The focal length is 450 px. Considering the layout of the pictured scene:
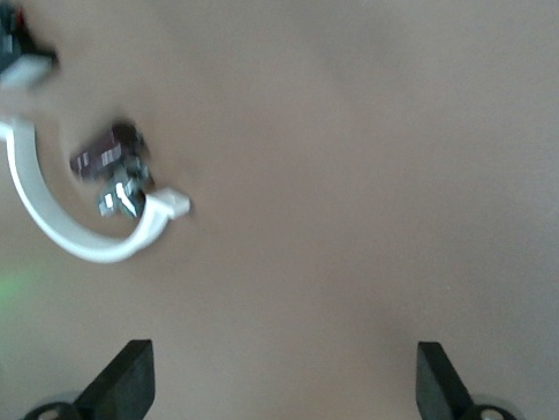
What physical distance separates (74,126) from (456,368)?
14.90 inches

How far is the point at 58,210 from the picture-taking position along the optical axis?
1.458ft

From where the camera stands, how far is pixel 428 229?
12.12 inches

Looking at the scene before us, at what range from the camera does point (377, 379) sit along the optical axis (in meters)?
0.370

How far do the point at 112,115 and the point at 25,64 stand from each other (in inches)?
3.00

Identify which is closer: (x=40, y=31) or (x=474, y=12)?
(x=474, y=12)

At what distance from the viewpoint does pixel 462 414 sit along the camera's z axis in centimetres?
10.8

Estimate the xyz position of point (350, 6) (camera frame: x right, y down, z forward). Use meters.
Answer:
(0.046, -0.130, 0.278)

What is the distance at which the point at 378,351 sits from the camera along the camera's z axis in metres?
0.360

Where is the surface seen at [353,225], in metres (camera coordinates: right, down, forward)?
(0.055, 0.011, 0.330)

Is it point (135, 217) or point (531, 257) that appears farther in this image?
point (135, 217)

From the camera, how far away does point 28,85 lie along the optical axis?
40.8 centimetres

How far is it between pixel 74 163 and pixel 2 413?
0.441 m

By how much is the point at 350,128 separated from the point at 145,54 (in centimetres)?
17.1

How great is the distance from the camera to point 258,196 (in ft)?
1.160

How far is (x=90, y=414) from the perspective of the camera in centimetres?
11.9

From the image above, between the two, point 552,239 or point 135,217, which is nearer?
point 552,239

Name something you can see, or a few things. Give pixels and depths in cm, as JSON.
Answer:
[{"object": "small dark clip", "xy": [114, 151], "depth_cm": 36.3}]
